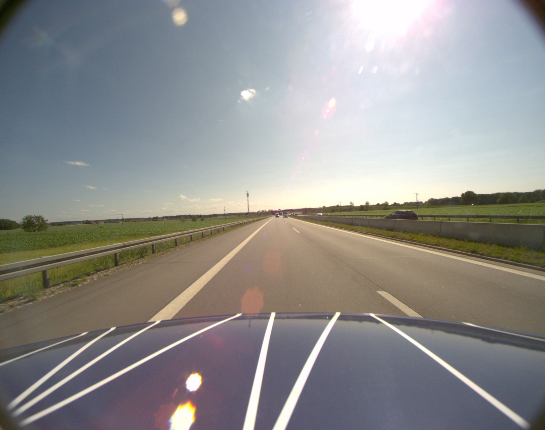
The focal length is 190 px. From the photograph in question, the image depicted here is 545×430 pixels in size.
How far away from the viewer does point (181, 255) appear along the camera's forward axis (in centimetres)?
836

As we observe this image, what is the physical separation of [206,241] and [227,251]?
4.12 metres

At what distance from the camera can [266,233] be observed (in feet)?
56.0

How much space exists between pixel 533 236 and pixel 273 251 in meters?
8.53

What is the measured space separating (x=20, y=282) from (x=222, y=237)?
10806 mm

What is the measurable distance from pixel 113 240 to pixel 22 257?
1327 centimetres

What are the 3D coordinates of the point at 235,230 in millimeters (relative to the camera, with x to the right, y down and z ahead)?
(-4286, 1484, 21509)

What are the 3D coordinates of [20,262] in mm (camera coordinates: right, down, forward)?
(-25585, 4633, 19384)

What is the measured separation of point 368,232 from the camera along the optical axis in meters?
14.2

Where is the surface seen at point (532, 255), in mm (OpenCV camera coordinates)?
(7649, 1139, 5656)

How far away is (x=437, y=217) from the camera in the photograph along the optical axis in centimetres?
1806

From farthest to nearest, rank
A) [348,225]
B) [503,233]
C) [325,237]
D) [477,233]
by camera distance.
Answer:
[348,225]
[325,237]
[477,233]
[503,233]

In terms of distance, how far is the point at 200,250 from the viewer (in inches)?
374

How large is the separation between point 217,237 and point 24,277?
10.6m

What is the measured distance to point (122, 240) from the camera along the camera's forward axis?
116 feet

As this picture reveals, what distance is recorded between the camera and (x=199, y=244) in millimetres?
11705

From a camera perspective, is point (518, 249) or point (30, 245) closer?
point (518, 249)

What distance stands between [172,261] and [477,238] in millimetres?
11832

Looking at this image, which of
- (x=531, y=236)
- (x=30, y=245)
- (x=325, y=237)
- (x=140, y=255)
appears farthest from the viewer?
(x=30, y=245)

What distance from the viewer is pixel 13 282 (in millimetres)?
3764

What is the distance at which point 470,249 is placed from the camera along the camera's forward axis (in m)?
7.03

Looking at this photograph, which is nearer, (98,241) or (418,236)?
(418,236)

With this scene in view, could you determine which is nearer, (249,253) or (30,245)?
(249,253)
